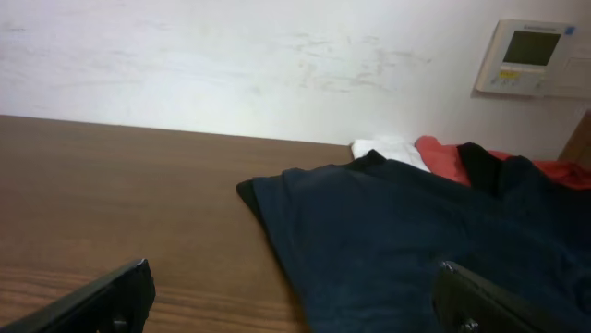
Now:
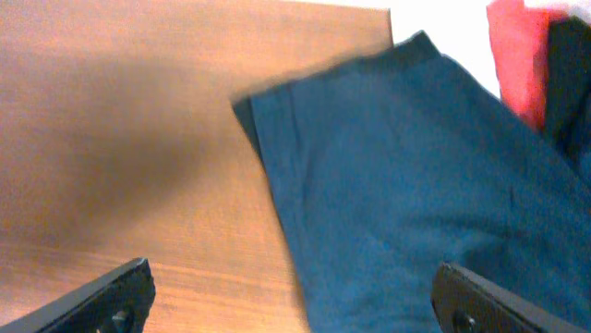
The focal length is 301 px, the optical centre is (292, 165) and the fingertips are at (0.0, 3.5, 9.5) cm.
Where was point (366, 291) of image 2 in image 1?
[360, 300]
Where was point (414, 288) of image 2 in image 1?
[402, 295]
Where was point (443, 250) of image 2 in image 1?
[422, 268]
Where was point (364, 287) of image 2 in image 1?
[358, 297]
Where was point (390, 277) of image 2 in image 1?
[379, 290]
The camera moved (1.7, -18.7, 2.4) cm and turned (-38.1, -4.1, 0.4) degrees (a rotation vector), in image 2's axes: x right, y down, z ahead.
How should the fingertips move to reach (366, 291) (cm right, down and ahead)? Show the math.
Same point in image 1: (360, 300)
Lens distortion: small
Corrected for the turn = (360, 300) rotated by (38.1, 4.1, -0.4) degrees = (379, 90)
Parallax in y = 90 - 291 = -201 px
Pixels from centre = 90 - 165 = -75 px
Depth = (focal length × move down - pixels from centre × move ahead) / parallax = (301 × (-18.7) - (-75) × 2.4) / (-201) = (-5628.7 - (-180)) / (-201) = -5448.7 / (-201) = 27.1 cm
Right of the camera ≈ 6.7 cm
Down from the camera ≈ 11.5 cm
From the fingertips = (right, down, depth) - fingertips = (6.7, 11.5, 27.1) - (0.0, 3.5, 9.5) = (6.7, 8.0, 17.6) cm
Between the fingers? no
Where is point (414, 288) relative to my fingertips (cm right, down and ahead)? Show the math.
Same point in image 1: (402, 295)
Lens distortion: small
Corrected for the turn = (402, 295) rotated by (38.1, 4.1, -0.4) degrees = (422, 86)
Parallax in y = 86 - 288 = -202 px
Pixels from centre = 86 - 165 = -79 px
Depth = (focal length × move down - pixels from centre × move ahead) / parallax = (301 × (-18.7) - (-79) × 2.4) / (-202) = (-5628.7 - (-189.6)) / (-202) = -5439.1 / (-202) = 26.9 cm
Right of the camera = (x - centre x) × depth / focal length = (414 - 292) × 26.9 / 301 = 10.9 cm
Down from the camera = (y - centre y) × depth / focal length = (288 - 165) × 26.9 / 301 = 11.0 cm
From the fingertips = (right, down, depth) - fingertips = (10.9, 11.0, 26.9) - (0.0, 3.5, 9.5) = (10.9, 7.5, 17.4) cm
Between the fingers? no
